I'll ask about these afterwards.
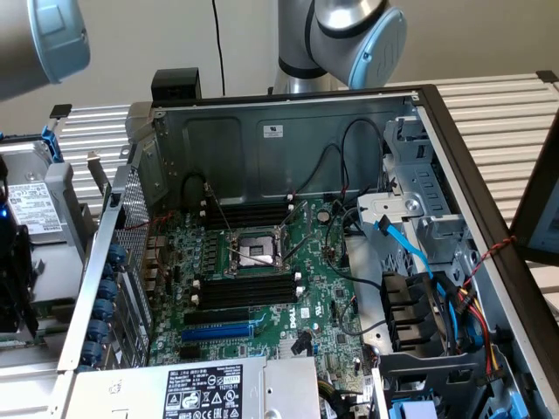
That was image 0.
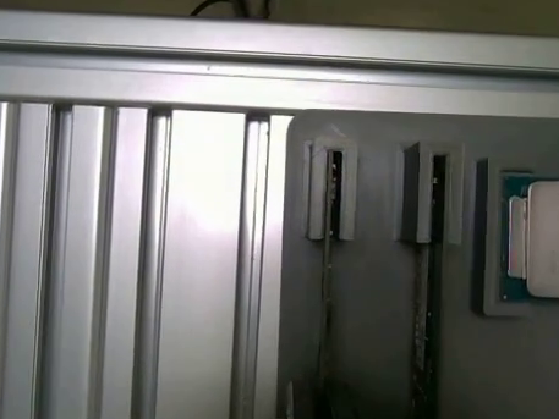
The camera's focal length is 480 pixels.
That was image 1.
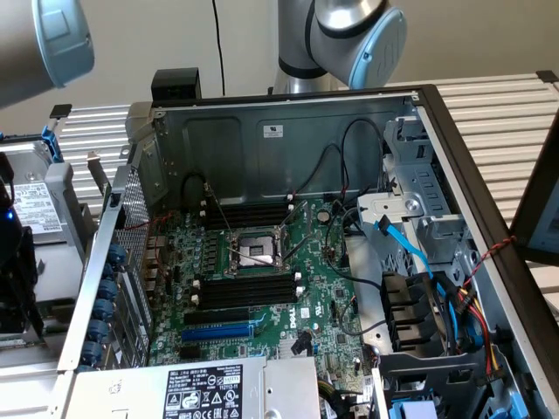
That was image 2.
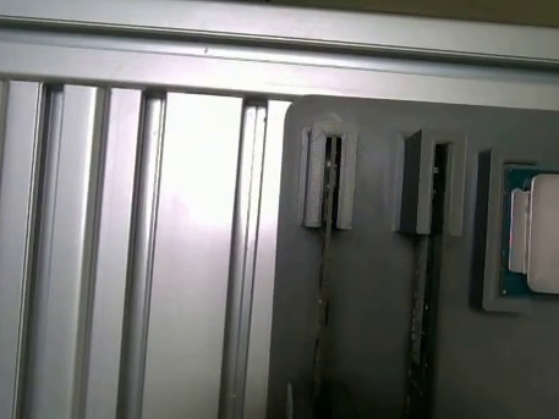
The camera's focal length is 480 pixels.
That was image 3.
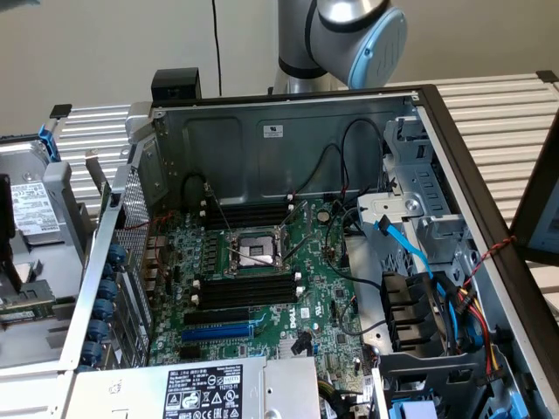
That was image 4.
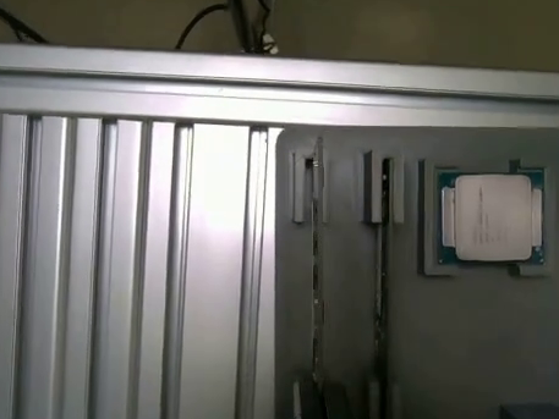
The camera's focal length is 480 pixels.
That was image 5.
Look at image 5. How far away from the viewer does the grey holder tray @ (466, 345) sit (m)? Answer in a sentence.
The camera is separated from the grey holder tray @ (466, 345) by 0.241 m.
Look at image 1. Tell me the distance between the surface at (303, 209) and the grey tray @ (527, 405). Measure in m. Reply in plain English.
Straight-line distance, the surface at (303, 209) to the grey tray @ (527, 405): 0.112 m.
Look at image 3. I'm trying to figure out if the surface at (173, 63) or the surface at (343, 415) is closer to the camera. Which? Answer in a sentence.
Comparing how far the surface at (173, 63) and the surface at (343, 415) are from the camera, the nearer is the surface at (343, 415).
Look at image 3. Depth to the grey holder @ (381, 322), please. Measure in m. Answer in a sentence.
Seen from the camera, the grey holder @ (381, 322) lies at a depth of 0.174 m.
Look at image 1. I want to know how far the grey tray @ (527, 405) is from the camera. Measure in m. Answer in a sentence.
The picture puts the grey tray @ (527, 405) at a depth of 0.177 m.
